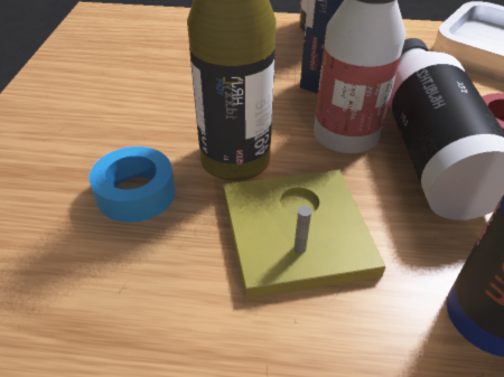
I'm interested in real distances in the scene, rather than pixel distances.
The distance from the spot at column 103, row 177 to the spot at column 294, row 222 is 12.2cm.
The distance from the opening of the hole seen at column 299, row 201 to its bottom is 0.5cm.
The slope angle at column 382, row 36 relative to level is 63 deg.
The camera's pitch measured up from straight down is 46 deg.
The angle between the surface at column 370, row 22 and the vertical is 27 deg.
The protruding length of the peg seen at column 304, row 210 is 3.1cm.
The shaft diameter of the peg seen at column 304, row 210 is 0.7cm.
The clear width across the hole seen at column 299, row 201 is 2.5cm.
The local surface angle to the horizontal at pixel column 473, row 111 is 4 deg.
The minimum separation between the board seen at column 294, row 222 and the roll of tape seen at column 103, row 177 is 3.2cm.
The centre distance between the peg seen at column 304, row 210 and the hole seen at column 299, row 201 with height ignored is 3.8cm.
